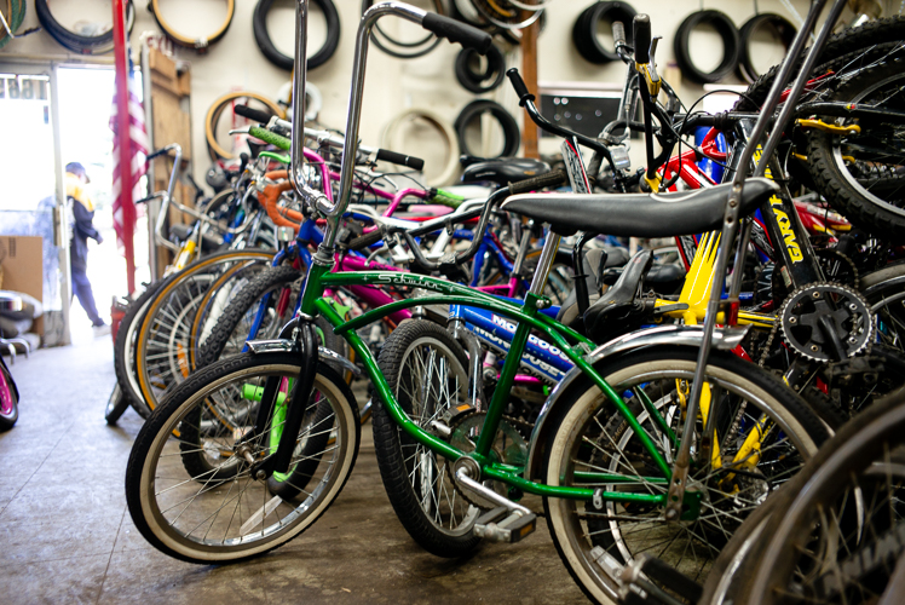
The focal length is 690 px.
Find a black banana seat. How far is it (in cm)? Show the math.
Location: (639, 209)
Edges: (503, 209), (777, 190)
Size in pixels = √((777 - 503)² + (209 - 190)²) = 275 px
Real size ≈ 48.5 cm
Depth = focal length × real size / size in pixels = 690 × 48.5 / 275 = 121.7 cm
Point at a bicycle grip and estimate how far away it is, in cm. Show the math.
Location: (457, 32)
Edges: (424, 18), (489, 45)
Size in pixels = √((489 - 424)² + (45 - 18)²) = 70 px
Real size ≈ 13.6 cm
Depth = focal length × real size / size in pixels = 690 × 13.6 / 70 = 134.1 cm
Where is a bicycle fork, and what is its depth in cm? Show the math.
Location: (292, 409)
Edges: (259, 479), (312, 318)
Size in pixels = √((312 - 259)² + (479 - 318)²) = 169 px
Real size ≈ 37.1 cm
Depth = focal length × real size / size in pixels = 690 × 37.1 / 169 = 151.5 cm
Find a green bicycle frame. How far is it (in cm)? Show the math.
Location: (505, 384)
Edges: (309, 271), (668, 482)
Size in pixels = √((668 - 309)² + (482 - 271)²) = 416 px
Real size ≈ 85.7 cm
Depth = focal length × real size / size in pixels = 690 × 85.7 / 416 = 142.1 cm
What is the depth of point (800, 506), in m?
0.921
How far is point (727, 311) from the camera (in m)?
1.165
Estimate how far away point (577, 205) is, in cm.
126.9
